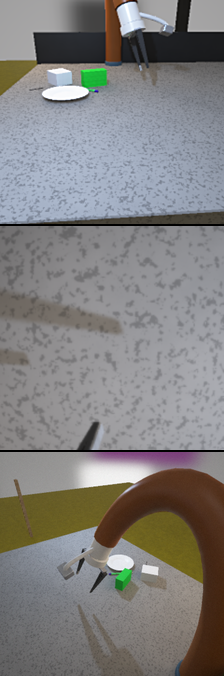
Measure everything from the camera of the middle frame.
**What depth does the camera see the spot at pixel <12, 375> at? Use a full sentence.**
Measured from the camera, the spot at pixel <12, 375> is 0.184 m away.

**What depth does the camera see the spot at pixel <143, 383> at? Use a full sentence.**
Measured from the camera, the spot at pixel <143, 383> is 0.186 m away.

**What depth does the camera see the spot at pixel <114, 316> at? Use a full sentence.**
Measured from the camera, the spot at pixel <114, 316> is 0.177 m away.

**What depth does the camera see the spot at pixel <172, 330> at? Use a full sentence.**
Measured from the camera, the spot at pixel <172, 330> is 0.178 m away.

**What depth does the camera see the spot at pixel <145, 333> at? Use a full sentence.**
Measured from the camera, the spot at pixel <145, 333> is 0.179 m away.

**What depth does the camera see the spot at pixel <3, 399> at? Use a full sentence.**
Measured from the camera, the spot at pixel <3, 399> is 0.188 m away.

